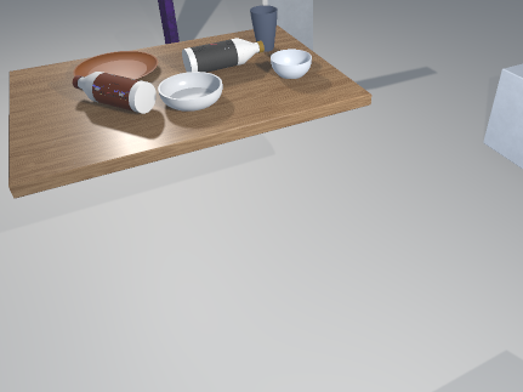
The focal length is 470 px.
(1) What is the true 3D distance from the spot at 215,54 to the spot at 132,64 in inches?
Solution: 9.3
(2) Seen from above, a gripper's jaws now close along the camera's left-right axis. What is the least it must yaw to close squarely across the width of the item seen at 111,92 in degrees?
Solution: 59
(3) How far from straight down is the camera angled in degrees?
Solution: 51
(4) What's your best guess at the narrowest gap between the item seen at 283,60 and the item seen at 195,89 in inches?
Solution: 5.5
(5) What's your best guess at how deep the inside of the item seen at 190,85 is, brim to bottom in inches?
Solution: 1.3
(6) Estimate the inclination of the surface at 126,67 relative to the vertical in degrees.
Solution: 90
